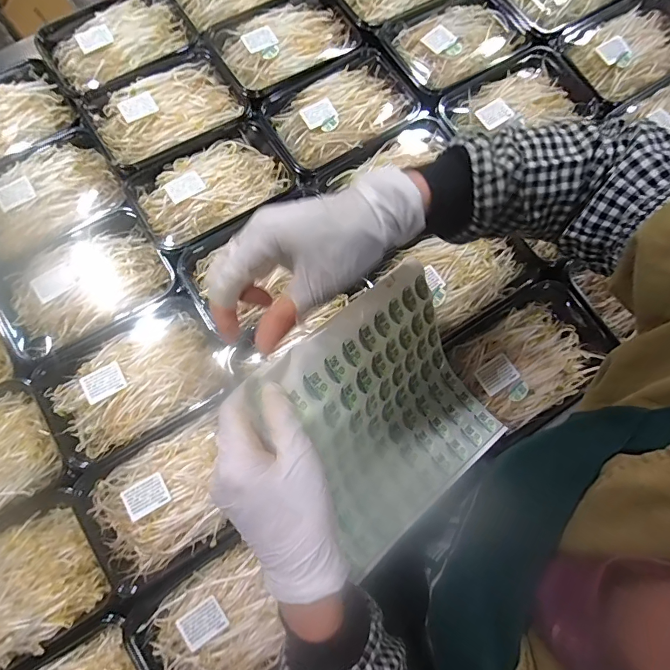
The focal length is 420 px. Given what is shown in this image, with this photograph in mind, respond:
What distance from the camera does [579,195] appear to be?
30.9 centimetres

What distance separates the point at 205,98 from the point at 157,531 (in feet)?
1.638

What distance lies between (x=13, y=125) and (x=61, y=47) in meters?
0.128

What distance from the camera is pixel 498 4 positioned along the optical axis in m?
0.579

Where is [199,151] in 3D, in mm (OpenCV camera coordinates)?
(-165, -223, 509)

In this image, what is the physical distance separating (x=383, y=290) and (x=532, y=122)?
343 mm

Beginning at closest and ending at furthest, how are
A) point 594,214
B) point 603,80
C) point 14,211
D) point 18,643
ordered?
point 594,214
point 18,643
point 14,211
point 603,80

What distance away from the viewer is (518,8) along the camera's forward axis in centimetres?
57.3

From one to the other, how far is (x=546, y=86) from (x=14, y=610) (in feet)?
2.677

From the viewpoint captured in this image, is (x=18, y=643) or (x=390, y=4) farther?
(x=390, y=4)

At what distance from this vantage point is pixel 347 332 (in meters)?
0.324

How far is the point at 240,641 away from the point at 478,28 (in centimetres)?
76.2

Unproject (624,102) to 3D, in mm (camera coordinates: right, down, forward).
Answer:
(371, -299, 536)

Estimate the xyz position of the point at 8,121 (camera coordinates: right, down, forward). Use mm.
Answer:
(-402, -263, 514)

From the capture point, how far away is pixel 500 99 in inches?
20.49

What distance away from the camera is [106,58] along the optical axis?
53.1 cm

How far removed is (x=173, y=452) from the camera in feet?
1.369

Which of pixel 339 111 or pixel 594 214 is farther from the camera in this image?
pixel 339 111

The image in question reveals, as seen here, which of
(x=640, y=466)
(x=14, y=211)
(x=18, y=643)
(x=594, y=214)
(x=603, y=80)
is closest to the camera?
(x=640, y=466)

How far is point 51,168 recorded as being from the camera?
0.497 metres

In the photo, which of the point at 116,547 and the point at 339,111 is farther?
the point at 339,111

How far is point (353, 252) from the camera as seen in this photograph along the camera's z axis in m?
0.251

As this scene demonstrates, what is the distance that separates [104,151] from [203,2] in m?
0.273
